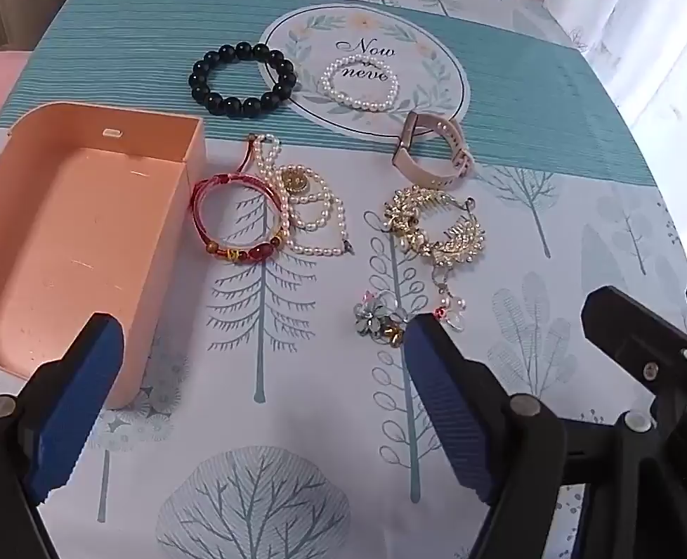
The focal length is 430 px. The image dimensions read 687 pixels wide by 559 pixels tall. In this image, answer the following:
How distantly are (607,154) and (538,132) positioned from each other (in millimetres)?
101

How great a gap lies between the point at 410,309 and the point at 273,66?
0.778 feet

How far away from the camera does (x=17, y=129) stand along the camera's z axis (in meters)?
0.22

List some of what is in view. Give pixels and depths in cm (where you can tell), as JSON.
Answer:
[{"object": "red cord bracelet", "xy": [238, 222]}, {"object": "black bead bracelet", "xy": [243, 79]}, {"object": "pink watch", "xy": [435, 152], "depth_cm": 34.2}, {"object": "gold leaf hair comb", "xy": [438, 226], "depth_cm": 31.0}, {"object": "white pearl bracelet", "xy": [361, 83]}, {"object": "flower brooch", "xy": [378, 320], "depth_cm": 27.0}]

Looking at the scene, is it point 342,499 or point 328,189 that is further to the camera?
point 328,189

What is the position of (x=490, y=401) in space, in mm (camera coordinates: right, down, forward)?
(32, 27, 88)

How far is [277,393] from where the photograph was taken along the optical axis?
0.24 m

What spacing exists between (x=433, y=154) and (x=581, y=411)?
0.24m

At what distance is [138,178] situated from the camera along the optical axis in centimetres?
26.8

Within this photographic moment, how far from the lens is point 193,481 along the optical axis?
209 millimetres

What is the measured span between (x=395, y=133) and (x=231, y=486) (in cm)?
28.5

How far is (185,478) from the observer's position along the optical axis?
20.8 cm

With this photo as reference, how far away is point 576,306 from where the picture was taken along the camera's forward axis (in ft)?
1.01

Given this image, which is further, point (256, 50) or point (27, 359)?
point (256, 50)

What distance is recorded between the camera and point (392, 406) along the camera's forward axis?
250mm

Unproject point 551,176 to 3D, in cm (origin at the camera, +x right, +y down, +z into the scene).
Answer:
(19.6, -8.5, 36.0)

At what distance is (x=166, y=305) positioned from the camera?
0.24m

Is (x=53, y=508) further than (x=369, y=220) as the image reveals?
No
